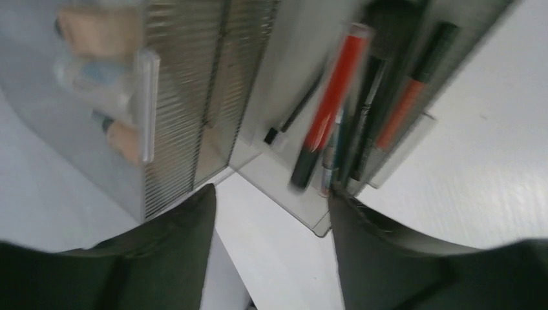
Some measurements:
the surface at [200, 241] depth from viewpoint (inches)	4
point-to-point distance the surface at [290, 192]–the surface at [405, 20] (inches)	9
camera depth of the surface at [428, 48] (inches)	7
distance from camera to the surface at [463, 92] (inches)	8
the surface at [405, 20] distance to camera (inches)	7
